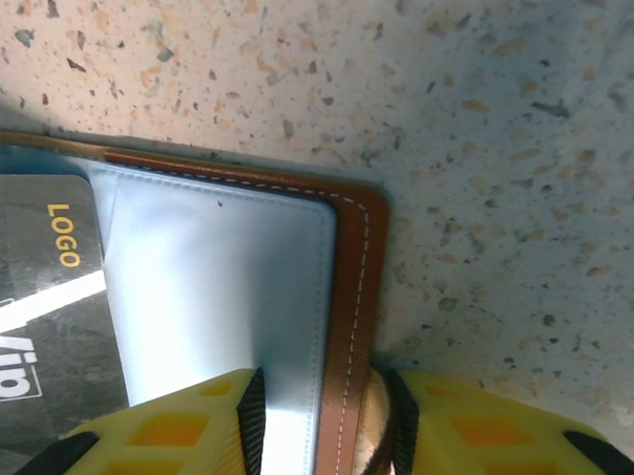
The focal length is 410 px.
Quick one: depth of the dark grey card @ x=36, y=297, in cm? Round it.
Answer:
The depth is 9 cm.
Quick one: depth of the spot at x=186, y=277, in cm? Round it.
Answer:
The depth is 9 cm.
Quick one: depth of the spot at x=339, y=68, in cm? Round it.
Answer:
The depth is 7 cm.
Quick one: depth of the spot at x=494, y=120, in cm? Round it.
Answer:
The depth is 6 cm.
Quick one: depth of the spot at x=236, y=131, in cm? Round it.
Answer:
The depth is 8 cm.
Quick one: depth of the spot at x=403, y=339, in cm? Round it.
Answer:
The depth is 9 cm.
